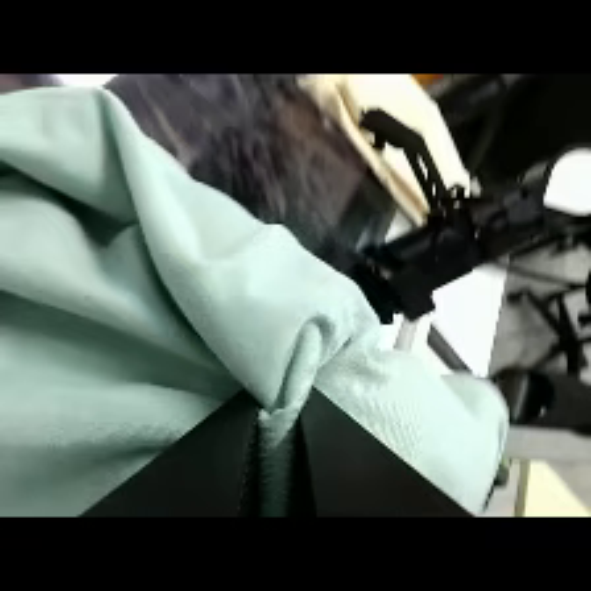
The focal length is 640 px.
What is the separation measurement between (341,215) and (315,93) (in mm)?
162

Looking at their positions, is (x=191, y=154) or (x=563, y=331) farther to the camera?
(x=563, y=331)

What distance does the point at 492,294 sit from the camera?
1042 millimetres

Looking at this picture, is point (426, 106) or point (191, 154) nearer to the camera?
point (191, 154)

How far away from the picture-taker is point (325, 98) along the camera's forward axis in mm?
818

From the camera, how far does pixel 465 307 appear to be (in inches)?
38.04

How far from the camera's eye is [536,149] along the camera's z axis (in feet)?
5.025

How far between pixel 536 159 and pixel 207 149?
114.8 cm

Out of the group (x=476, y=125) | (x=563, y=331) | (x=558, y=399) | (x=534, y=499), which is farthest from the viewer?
(x=563, y=331)

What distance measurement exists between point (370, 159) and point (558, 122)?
0.839m

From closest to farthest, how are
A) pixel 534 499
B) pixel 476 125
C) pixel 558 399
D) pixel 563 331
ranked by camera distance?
pixel 558 399, pixel 534 499, pixel 476 125, pixel 563 331

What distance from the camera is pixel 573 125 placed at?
145.2 cm

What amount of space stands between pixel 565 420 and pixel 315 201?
0.370m

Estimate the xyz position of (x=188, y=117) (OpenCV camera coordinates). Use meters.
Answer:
(-0.090, -0.195, 0.654)

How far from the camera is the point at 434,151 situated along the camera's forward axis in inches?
36.49

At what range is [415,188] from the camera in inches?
35.17

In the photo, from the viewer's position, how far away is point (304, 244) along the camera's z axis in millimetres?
737

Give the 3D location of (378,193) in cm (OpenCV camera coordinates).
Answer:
(14.3, -15.6, 88.1)

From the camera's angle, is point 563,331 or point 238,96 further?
point 563,331

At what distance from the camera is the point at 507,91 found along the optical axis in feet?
5.016

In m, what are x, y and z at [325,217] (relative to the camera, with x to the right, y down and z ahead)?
(0.062, -0.108, 0.780)

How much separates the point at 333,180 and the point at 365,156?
79 mm

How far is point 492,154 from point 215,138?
1143mm
